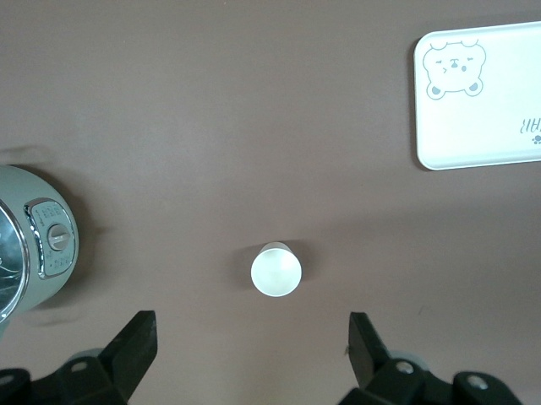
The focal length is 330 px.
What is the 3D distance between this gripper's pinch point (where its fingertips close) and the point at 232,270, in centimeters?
42.9

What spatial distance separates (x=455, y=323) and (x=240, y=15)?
2.156 ft

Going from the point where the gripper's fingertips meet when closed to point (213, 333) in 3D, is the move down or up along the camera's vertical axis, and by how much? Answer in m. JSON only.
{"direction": "down", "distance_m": 0.174}

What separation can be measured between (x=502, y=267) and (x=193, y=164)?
57.8 centimetres

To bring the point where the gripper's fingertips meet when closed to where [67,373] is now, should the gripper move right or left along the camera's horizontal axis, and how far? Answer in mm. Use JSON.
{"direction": "left", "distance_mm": 54}

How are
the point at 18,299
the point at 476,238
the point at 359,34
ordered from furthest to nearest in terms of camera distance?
the point at 476,238 → the point at 359,34 → the point at 18,299

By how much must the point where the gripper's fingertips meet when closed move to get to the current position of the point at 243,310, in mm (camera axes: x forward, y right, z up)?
(432, -45, -127)

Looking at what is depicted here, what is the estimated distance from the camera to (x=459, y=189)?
1.849 feet

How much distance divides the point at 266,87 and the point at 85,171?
342 mm

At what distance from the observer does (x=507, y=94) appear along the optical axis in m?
0.54

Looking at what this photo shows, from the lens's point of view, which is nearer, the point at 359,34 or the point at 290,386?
the point at 359,34

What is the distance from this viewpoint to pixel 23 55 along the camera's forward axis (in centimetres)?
53.5

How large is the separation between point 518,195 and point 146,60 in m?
0.67

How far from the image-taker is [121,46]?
533 millimetres

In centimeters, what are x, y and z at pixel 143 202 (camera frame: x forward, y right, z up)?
(56.9, -22.6, 0.6)

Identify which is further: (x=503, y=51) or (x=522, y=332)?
(x=522, y=332)

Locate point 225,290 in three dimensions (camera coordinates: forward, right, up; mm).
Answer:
(591, -86, -153)

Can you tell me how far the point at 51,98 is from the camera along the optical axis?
544 mm

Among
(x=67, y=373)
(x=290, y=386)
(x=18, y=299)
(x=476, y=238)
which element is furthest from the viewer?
(x=290, y=386)

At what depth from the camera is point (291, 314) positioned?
0.60 m

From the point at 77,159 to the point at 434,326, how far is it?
704mm

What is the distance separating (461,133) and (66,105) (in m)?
0.67

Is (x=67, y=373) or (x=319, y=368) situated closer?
(x=67, y=373)

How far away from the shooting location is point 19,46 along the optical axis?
533 mm

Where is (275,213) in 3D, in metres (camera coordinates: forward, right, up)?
(0.571, 0.005, -0.013)

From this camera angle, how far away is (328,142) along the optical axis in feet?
1.82

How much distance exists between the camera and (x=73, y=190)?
0.57 metres
